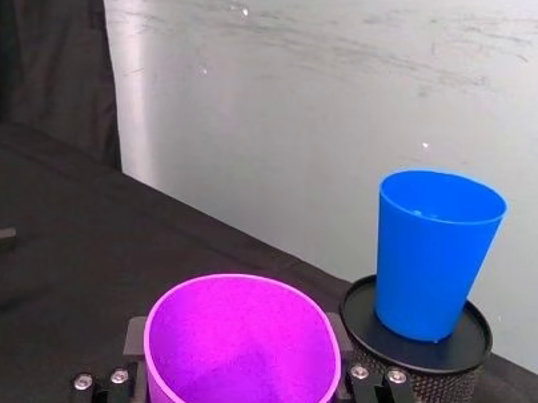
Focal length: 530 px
How long is it, the blue cup at pixel <438, 222>? -> Roughly 0.096 m.
